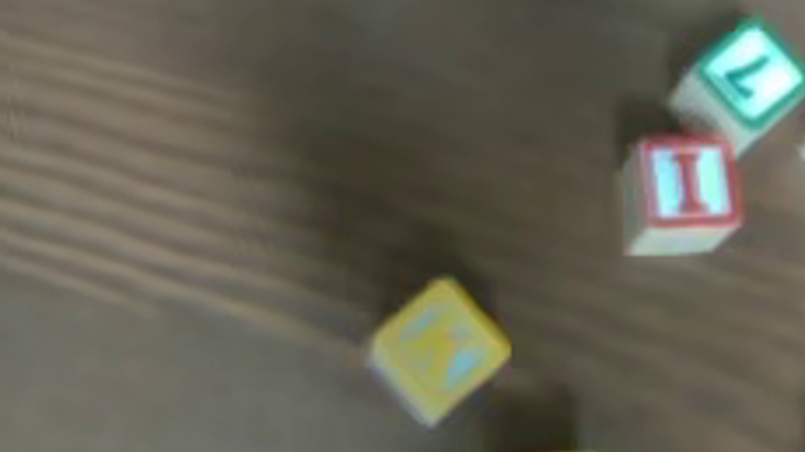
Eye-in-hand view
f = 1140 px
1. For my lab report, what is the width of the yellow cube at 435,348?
33 mm
